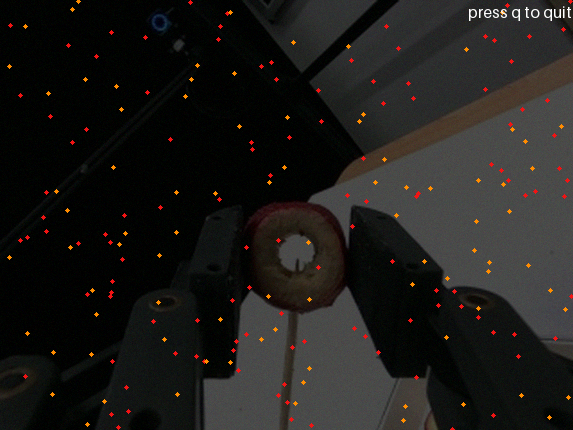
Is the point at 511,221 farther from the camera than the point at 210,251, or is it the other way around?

point at 511,221

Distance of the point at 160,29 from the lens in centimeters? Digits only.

139

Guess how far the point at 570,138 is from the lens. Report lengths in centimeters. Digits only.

28

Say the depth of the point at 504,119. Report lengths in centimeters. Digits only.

36

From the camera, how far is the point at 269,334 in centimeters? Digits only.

41

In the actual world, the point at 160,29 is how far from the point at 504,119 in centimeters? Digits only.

136

